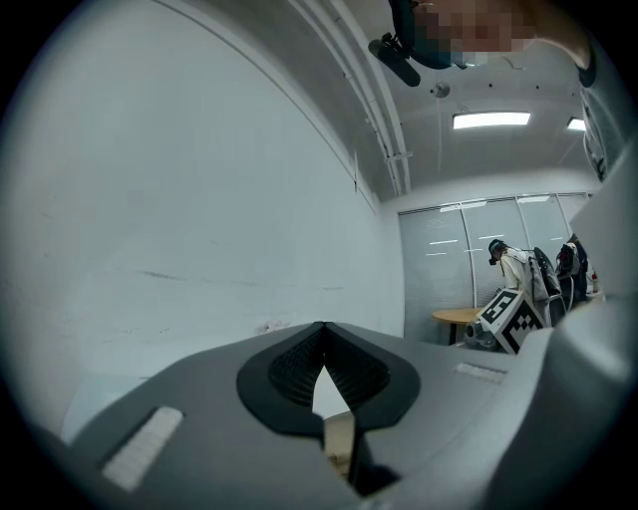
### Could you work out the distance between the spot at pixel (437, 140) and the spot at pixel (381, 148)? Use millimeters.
1574 millimeters

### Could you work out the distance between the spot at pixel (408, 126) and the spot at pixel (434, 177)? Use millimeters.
966 millimeters

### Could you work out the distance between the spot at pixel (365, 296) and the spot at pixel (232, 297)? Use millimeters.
1189 millimeters

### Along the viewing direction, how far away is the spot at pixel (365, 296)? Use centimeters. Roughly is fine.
134 centimeters

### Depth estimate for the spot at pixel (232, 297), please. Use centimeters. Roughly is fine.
40 centimeters

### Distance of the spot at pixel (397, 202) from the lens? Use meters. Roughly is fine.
2.36 meters

